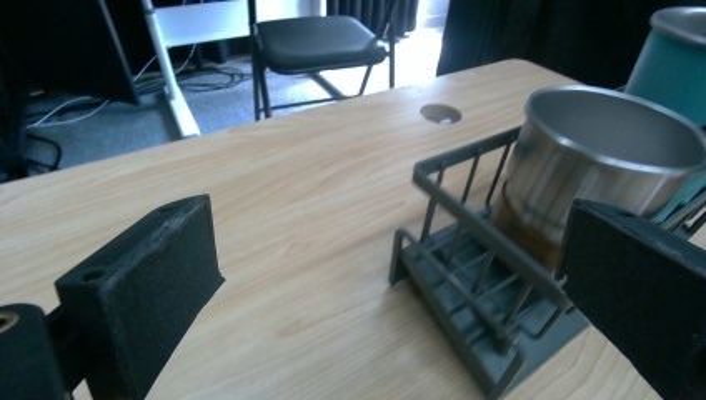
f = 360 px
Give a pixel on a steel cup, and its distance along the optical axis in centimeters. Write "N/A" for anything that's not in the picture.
(601, 159), 14.4 centimeters
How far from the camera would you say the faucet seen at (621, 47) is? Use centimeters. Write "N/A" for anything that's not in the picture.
N/A
